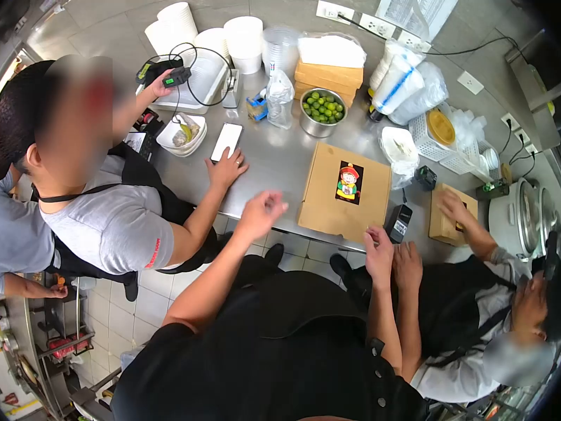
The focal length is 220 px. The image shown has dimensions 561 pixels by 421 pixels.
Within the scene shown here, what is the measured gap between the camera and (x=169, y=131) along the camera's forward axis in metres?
0.640

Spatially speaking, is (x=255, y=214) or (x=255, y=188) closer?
(x=255, y=214)

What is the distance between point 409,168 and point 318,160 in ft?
1.178

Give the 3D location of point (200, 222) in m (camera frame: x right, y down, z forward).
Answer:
(-0.206, 0.031, 0.530)

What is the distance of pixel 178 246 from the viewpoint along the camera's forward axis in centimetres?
45.4

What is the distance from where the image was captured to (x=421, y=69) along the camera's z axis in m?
0.487

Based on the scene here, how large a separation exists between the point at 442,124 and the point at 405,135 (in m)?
0.172

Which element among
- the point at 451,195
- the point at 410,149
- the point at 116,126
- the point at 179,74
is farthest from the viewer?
the point at 410,149

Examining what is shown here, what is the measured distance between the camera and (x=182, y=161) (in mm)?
716

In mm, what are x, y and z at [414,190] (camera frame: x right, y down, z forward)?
(529, -78, 727)

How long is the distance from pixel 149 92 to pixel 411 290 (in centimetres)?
102.3

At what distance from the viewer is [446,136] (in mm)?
608

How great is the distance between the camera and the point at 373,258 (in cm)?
46.1

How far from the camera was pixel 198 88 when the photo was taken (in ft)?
2.033

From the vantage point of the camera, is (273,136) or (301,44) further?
(273,136)

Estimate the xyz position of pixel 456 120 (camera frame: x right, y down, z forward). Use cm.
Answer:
(77.0, -38.8, 63.3)

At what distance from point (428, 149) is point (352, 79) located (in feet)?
1.360

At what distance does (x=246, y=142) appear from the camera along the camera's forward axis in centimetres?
76.1

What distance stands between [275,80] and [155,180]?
1.500ft

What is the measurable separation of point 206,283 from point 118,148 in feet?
1.257

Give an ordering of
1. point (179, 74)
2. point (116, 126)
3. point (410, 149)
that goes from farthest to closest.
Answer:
point (410, 149), point (179, 74), point (116, 126)

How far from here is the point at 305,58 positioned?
0.551 m
